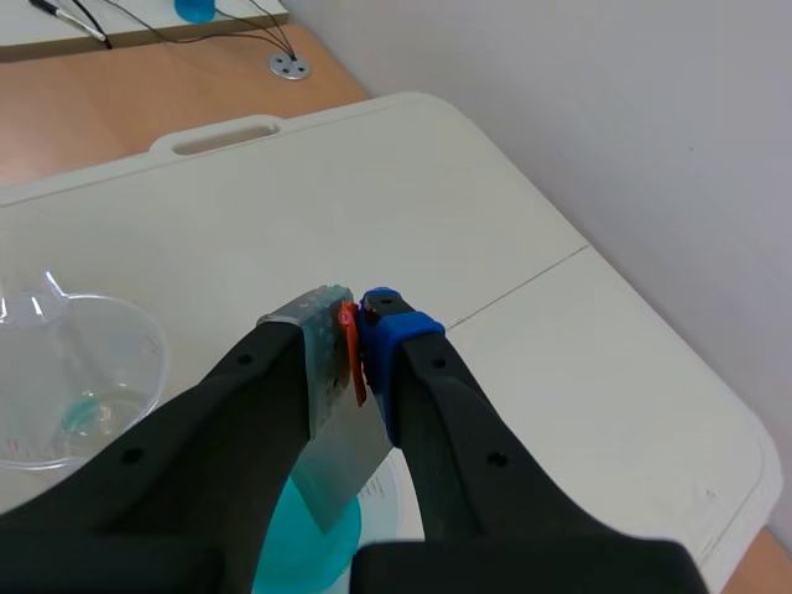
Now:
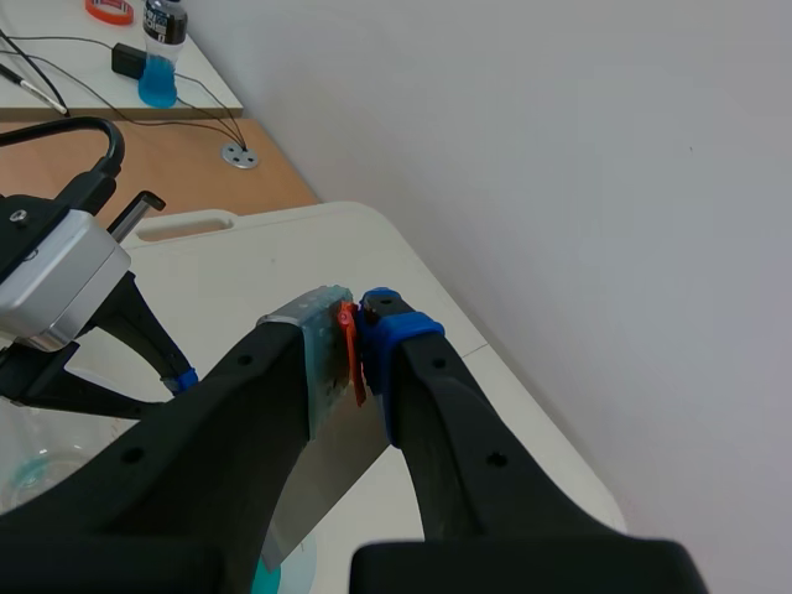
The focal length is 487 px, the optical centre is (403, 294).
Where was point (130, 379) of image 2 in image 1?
[172, 307]
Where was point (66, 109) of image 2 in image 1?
[104, 36]
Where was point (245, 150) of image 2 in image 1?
[294, 59]
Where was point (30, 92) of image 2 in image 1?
[66, 21]
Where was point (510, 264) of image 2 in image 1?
[610, 149]
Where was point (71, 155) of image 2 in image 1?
[115, 84]
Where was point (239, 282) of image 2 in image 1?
[289, 193]
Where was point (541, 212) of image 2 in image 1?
[650, 74]
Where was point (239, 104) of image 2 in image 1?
[284, 9]
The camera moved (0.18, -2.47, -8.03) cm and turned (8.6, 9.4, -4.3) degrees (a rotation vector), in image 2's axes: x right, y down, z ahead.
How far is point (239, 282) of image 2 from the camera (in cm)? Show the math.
In image 1: (289, 193)
Lens distortion: small
With the camera's turn undone = (289, 193) rotated by (-8.6, -9.4, 4.3) degrees = (210, 253)
Disparity in x = 210 - 239 = -29 px
Pixels from centre = 210 - 403 = -193 px
Depth = (focal length * move right - pixels from centre * move ahead) / disparity = (487 * 0.18 - (-193) * (-8.03)) / (-29) = (87.66 - 1549.79) / (-29) = -1462.13 / (-29) = 50.4 cm
